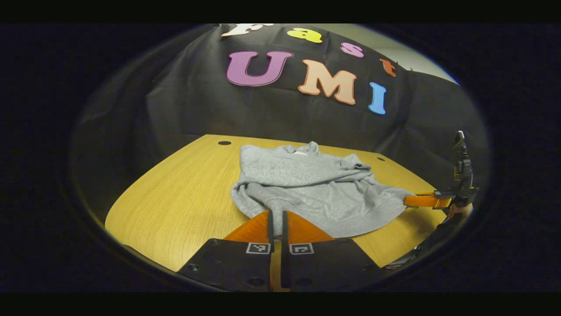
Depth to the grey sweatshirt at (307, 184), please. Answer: ~0.274 m
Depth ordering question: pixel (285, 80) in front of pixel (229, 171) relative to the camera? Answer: no
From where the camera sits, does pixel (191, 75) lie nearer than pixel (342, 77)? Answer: yes
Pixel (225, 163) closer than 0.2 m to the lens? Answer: no
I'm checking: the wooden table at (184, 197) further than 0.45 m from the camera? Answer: no
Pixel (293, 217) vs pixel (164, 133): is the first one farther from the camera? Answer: no
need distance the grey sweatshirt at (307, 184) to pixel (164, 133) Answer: ~0.701 m
